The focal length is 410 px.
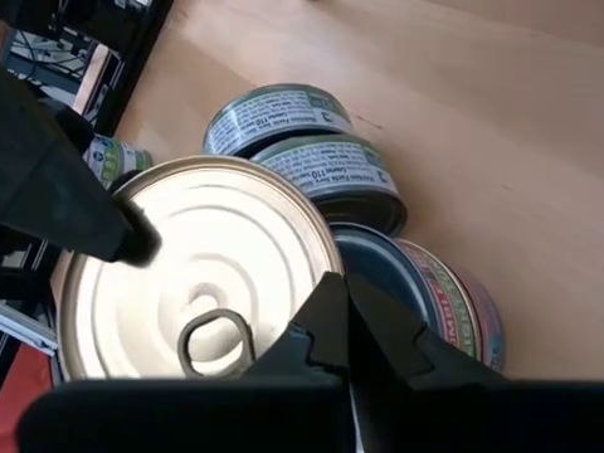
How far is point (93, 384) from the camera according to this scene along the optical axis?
3.7 cm

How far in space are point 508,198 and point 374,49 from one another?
0.407 feet

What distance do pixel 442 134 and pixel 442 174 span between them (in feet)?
0.07

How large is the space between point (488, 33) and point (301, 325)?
19.4cm

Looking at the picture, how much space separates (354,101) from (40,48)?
1.66m

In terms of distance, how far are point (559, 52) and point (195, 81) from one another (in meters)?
0.30

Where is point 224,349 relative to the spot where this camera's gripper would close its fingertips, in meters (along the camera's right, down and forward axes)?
(-0.035, 0.019, 0.017)

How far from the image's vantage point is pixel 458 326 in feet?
0.43

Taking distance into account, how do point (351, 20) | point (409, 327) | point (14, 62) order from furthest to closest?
1. point (14, 62)
2. point (351, 20)
3. point (409, 327)

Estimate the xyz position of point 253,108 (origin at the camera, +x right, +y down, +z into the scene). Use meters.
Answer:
(-0.023, -0.057, 0.199)

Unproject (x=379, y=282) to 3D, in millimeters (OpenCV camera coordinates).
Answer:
(26, 18, 136)

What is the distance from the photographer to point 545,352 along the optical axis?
0.17 metres

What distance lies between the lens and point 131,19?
0.47 metres

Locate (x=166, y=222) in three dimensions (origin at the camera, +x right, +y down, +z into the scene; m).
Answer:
(-0.044, -0.001, 0.135)

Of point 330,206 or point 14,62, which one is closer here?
point 330,206

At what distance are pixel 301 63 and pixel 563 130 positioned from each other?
177mm

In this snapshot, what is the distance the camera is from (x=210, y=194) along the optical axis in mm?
130

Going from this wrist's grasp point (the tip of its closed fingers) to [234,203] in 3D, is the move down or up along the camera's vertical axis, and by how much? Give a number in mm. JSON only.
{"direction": "up", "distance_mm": 26}

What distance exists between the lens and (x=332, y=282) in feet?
0.33

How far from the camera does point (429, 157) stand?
0.21 metres

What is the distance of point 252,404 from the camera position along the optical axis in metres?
0.04

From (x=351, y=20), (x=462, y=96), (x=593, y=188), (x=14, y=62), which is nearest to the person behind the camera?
(x=593, y=188)

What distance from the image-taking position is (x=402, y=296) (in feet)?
0.42

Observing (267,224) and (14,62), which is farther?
(14,62)

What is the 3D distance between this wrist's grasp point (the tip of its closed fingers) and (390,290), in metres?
0.03

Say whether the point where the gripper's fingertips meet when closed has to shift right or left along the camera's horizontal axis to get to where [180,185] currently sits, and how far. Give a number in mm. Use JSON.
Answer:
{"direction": "left", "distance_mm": 51}

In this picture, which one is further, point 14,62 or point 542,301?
point 14,62
